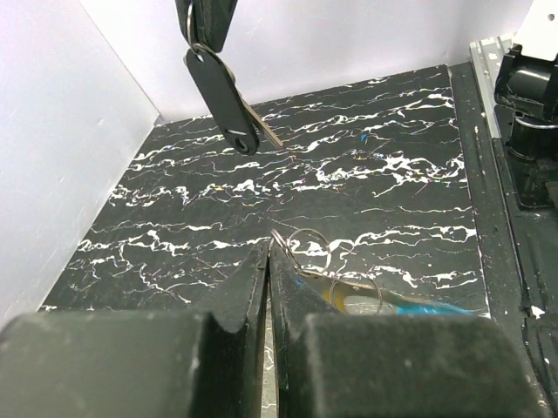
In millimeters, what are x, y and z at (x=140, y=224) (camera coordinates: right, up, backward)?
(-255, -24, -660)

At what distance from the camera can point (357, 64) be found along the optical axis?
69.0 centimetres

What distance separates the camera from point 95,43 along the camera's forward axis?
0.757m

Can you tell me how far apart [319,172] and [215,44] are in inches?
17.83

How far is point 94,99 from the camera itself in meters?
0.750

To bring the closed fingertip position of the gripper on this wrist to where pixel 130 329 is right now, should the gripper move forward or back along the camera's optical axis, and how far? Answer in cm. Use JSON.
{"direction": "back", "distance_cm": 11.7}

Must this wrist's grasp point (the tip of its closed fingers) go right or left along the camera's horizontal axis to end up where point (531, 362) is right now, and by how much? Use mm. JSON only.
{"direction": "right", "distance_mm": 26}

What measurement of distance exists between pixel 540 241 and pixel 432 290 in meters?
0.131

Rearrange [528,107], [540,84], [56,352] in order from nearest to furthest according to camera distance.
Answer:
[56,352]
[540,84]
[528,107]

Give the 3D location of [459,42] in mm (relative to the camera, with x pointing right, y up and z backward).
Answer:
(347, 315, -626)

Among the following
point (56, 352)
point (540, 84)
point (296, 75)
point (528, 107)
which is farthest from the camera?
point (296, 75)

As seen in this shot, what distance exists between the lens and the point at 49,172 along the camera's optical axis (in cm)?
65.3

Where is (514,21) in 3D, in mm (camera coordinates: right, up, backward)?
(421, 331, -587)

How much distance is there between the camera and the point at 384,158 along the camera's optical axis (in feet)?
1.754

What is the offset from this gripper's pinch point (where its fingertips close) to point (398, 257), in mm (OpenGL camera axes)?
(158, -38, -273)

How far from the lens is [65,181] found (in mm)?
682

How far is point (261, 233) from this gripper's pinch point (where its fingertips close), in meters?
0.382

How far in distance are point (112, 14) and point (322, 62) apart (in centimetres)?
46.6

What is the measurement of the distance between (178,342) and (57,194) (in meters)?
0.753

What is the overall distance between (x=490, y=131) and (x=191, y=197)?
0.510 meters

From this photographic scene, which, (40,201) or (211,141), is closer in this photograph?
(40,201)

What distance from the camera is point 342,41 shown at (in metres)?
0.663

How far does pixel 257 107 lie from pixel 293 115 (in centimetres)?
11.3

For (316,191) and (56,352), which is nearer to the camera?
(56,352)

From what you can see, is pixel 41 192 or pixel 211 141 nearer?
pixel 41 192

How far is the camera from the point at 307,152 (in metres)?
0.612

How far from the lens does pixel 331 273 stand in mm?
443
